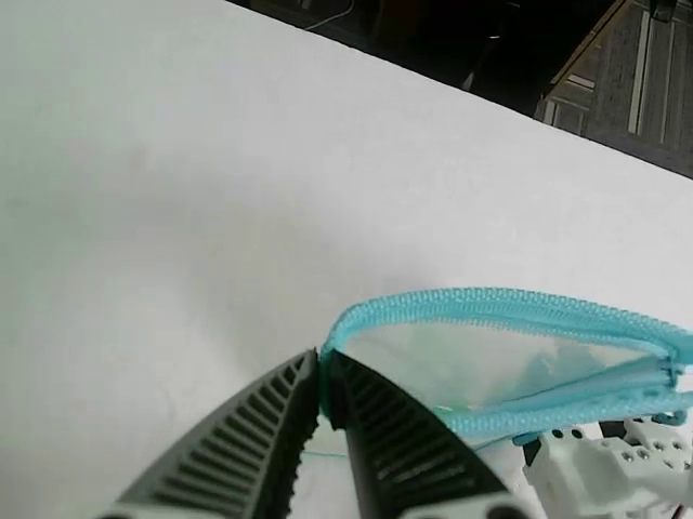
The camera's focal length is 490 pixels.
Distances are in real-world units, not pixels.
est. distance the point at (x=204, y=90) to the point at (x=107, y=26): 0.093 m
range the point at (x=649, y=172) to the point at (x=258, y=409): 0.421 m
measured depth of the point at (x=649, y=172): 0.408 m
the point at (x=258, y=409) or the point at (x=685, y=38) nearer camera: The point at (x=258, y=409)
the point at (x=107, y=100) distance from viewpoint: 0.366 m
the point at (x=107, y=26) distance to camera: 0.384 m
